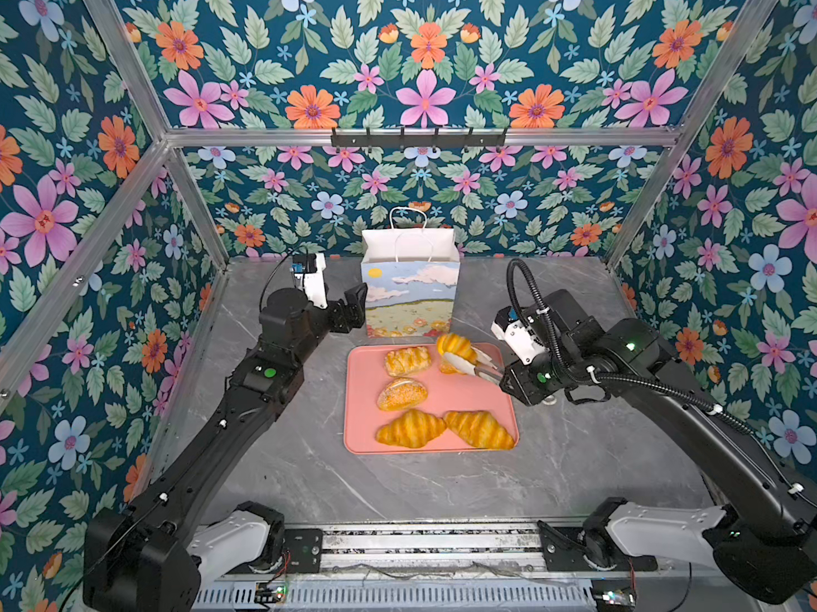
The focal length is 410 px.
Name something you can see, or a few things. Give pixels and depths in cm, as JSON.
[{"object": "black hook rail", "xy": [402, 139], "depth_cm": 94.0}]
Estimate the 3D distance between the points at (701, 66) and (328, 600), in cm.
126.4
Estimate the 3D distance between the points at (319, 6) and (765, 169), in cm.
87.4
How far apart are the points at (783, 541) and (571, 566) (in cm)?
43.3
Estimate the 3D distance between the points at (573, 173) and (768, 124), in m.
0.38
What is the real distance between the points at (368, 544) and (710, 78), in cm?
115.8
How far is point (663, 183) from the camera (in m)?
1.03
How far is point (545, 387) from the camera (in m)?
0.60
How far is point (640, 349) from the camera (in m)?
0.46
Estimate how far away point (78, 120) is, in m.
0.73
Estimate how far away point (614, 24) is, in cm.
78.3
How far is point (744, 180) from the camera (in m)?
0.80
